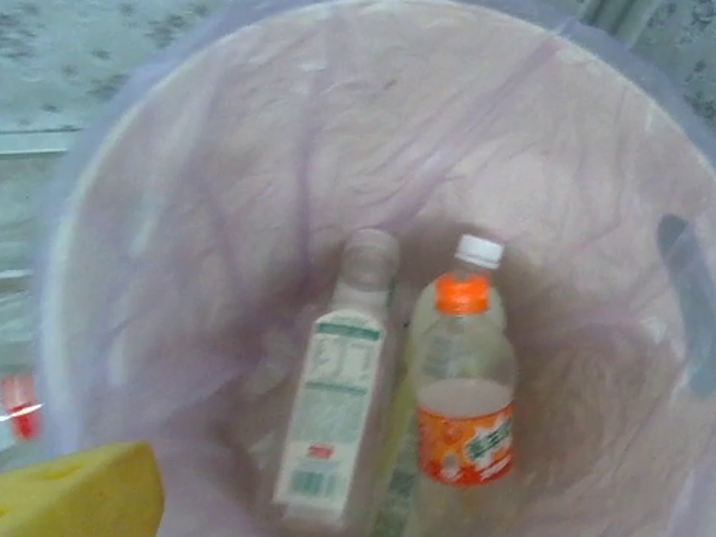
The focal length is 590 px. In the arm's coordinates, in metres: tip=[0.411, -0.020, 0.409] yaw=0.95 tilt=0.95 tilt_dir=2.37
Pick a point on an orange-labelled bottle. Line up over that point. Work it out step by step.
Orange-labelled bottle: at (463, 411)
Spot straight below the gripper: (358, 535)
Error right in the image ~ 0.052 m
Error up in the image ~ 0.059 m
Image right, in the arm's axes = (cos(yaw), sin(yaw)) = (cos(0.95), sin(0.95)) = (0.582, 0.813)
Image up, in the arm's axes = (-sin(yaw), cos(yaw)) = (-0.813, 0.582)
Move = error right * image right + error up * image up = 0.052 * (0.582, 0.813) + 0.059 * (-0.813, 0.582) = (-0.018, 0.077) m
Goal = tip + move = (0.411, -0.020) + (-0.018, 0.077) = (0.393, 0.057) m
Length of the move = sqrt((-0.018)**2 + 0.077**2) = 0.079 m
Lined up already (within 0.02 m)? 0.079 >= 0.02, so no
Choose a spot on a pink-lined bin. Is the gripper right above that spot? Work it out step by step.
Pink-lined bin: at (415, 49)
Spot straight below the gripper: (358, 535)
Error right in the image ~ 0.007 m
Error up in the image ~ 0.204 m
Image right, in the arm's axes = (cos(yaw), sin(yaw)) = (cos(0.95), sin(0.95)) = (0.582, 0.813)
Image up, in the arm's axes = (-sin(yaw), cos(yaw)) = (-0.813, 0.582)
Move = error right * image right + error up * image up = 0.007 * (0.582, 0.813) + 0.204 * (-0.813, 0.582) = (-0.162, 0.124) m
Goal = tip + move = (0.411, -0.020) + (-0.162, 0.124) = (0.249, 0.104) m
Length of the move = sqrt((-0.162)**2 + 0.124**2) = 0.204 m
Lined up (within 0.02 m)? 0.204 >= 0.02, so no
